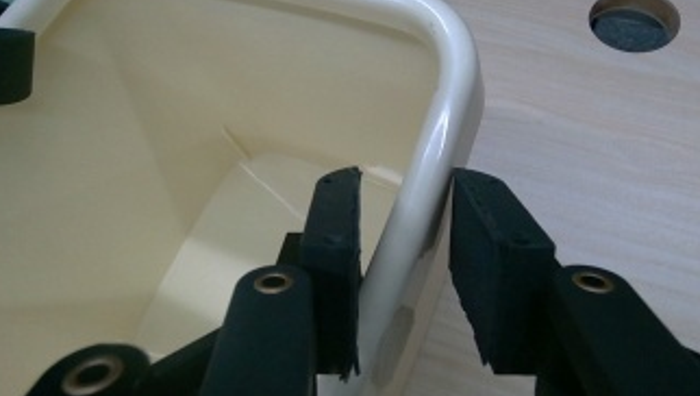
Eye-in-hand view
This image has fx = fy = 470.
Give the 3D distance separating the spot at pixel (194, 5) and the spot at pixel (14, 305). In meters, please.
0.136 m.
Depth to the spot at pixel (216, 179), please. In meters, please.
0.276 m.
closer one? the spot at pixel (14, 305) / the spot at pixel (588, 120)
The spot at pixel (14, 305).
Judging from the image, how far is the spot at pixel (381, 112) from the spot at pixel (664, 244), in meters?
0.155 m.
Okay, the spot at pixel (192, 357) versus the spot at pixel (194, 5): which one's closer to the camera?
The spot at pixel (192, 357).
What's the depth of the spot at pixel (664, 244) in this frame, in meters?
0.223 m.
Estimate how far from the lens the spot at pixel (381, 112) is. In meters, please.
0.182 m.
